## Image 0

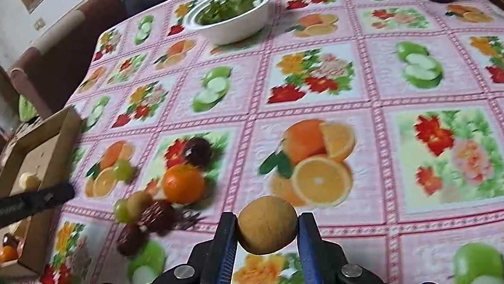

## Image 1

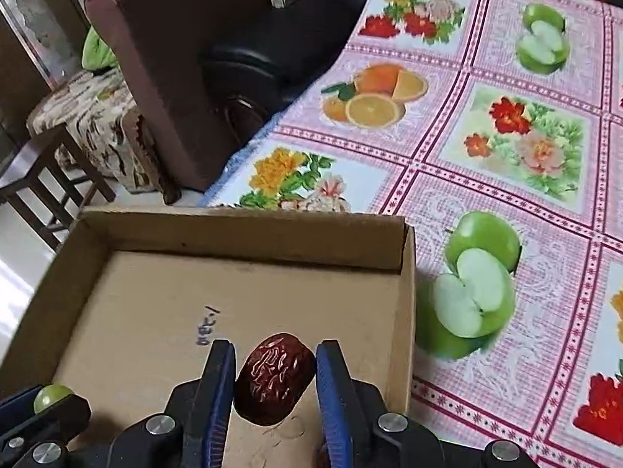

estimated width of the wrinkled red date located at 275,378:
0.022m
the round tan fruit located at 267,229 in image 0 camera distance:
0.110m
